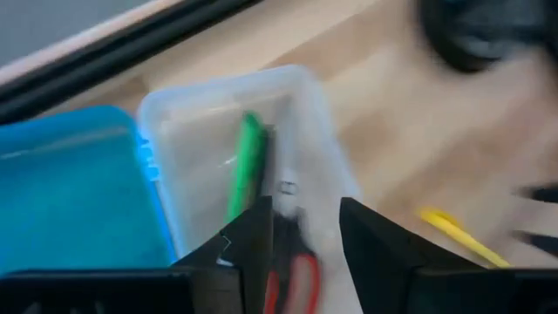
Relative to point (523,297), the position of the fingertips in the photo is higher.
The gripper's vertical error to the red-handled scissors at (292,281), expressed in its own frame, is 11.1 cm down.
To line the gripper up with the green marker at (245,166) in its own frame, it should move 3.9 cm to the left and 2.5 cm down.
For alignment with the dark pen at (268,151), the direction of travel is left.
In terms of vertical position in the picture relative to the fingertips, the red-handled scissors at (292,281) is further down.
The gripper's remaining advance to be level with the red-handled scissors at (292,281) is 8.0 cm.
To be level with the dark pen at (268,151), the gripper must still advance 12.3 cm.
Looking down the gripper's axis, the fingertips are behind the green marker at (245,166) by 10.9 cm.
